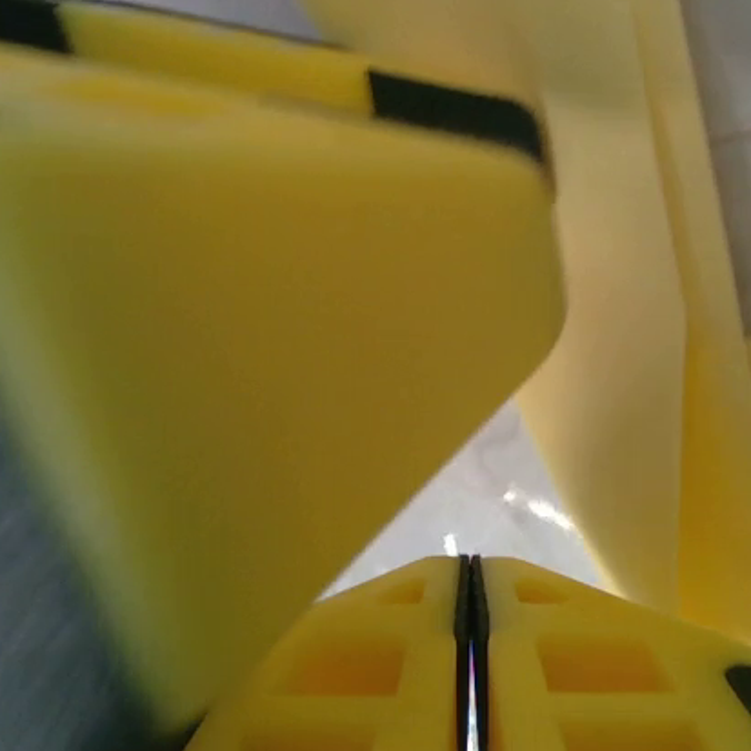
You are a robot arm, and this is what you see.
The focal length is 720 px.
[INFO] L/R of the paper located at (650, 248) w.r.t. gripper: Right.
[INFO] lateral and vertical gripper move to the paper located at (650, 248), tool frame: 0.8 inches to the right / 1.7 inches up.
